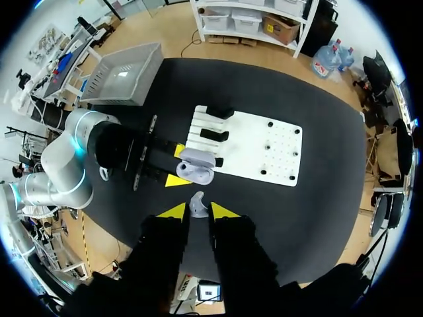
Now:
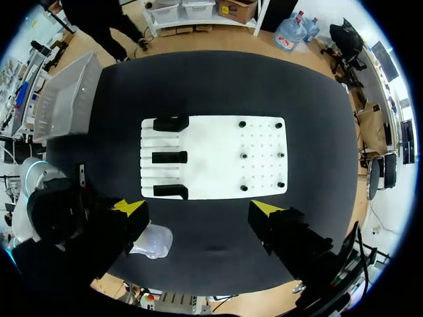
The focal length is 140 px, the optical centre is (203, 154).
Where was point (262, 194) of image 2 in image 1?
[276, 182]
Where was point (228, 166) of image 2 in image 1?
[255, 152]
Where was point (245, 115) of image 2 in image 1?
[274, 119]
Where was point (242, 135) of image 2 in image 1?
[268, 132]
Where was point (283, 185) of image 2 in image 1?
[293, 178]
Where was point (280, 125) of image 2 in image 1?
[298, 131]
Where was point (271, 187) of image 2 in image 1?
[284, 178]
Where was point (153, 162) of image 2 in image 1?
[201, 135]
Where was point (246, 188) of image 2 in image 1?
[265, 172]
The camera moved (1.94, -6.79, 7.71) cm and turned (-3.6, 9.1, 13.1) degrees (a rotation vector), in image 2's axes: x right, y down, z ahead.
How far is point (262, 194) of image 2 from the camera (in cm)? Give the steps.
Match in image 1: (276, 182)
Lens distortion: too large to triangulate
Depth by eye ≈ 24.9 cm
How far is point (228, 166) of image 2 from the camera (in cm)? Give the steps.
Match in image 1: (255, 152)
Lens distortion: small
Without the rotation = (255, 152) rotated by (3.6, -9.1, -13.1) degrees = (229, 135)
Disparity in y = 135 − 166 = -31 px
Pixels from centre = 135 − 154 = -19 px
Depth = (focal length × move down − pixels from centre × move ahead) / disparity = (140 × (-6.79) − (-19) × 7.71) / (-31) = (-950.6 − (-146.49)) / (-31) = -804.11 / (-31) = 25.9 cm
